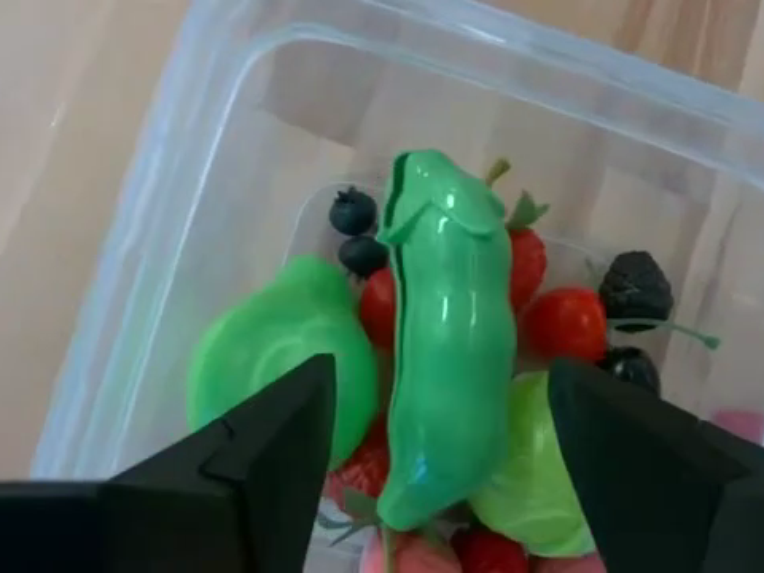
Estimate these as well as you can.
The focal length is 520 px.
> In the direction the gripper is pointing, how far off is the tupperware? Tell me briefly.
10.4 centimeters forward.
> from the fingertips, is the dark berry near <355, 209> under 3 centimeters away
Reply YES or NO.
NO
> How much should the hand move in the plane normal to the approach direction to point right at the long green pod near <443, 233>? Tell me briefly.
It's 0.2 centimeters left and 2.6 centimeters up.
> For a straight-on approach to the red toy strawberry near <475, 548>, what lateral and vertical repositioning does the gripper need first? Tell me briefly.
About 1.0 centimeters right and 6.9 centimeters down.
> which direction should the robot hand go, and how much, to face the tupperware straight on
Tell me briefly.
I'd say 4.5 centimeters left and 6.2 centimeters up.
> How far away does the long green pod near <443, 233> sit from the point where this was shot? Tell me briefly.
It's 12.4 centimeters away.
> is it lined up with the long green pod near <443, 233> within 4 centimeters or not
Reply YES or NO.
YES
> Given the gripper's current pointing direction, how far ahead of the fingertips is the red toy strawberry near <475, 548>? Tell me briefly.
2.2 centimeters in the pointing direction.
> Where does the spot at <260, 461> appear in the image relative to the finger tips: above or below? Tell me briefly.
In the image, the spot at <260, 461> is below the finger tips.
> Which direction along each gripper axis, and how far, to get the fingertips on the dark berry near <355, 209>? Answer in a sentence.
It's 2.7 centimeters left, 2.4 centimeters up and 6.8 centimeters forward in the gripper's frame.
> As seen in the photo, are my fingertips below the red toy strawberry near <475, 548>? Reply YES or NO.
NO.
